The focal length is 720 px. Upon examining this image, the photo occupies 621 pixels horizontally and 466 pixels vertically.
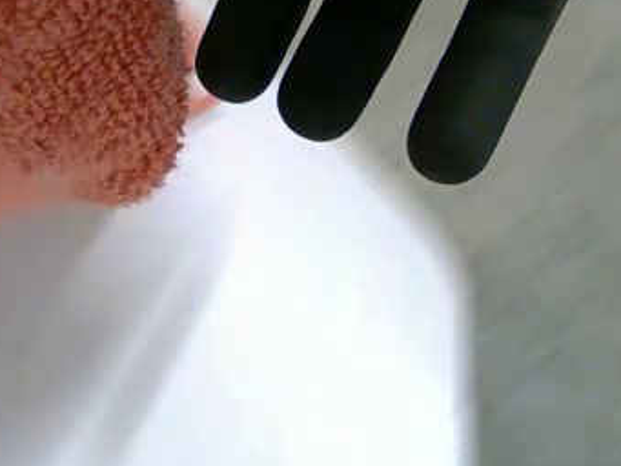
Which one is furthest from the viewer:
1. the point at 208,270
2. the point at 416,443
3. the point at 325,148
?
the point at 325,148

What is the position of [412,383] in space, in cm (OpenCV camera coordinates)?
(6.3, 9.5, 48.0)

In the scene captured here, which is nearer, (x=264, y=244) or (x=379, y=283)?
(x=264, y=244)

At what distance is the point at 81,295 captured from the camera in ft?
0.918

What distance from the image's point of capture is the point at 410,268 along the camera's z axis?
23.01 inches

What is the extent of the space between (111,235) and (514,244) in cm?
38.0

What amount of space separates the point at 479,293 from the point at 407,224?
0.086 m

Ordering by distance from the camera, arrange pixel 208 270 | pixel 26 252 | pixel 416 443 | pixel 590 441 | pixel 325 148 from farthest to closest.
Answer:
pixel 590 441 → pixel 325 148 → pixel 416 443 → pixel 208 270 → pixel 26 252

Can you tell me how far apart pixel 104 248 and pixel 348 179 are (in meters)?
0.308

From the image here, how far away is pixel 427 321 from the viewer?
55.4cm

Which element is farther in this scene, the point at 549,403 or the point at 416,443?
the point at 549,403

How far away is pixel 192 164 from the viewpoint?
0.399 metres

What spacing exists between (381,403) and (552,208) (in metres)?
0.238

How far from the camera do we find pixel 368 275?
51.2cm

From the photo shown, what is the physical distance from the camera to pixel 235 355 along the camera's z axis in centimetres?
34.3

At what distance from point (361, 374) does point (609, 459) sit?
360 millimetres

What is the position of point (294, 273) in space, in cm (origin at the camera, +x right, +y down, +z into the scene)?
(-1.1, 2.3, 42.9)

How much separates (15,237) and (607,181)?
44.8 centimetres

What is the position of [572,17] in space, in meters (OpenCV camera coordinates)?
(0.183, -0.152, 0.511)

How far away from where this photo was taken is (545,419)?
26.51 inches

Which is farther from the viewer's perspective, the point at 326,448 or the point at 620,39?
the point at 620,39

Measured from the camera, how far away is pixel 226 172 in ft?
1.412

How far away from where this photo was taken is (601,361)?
2.086ft
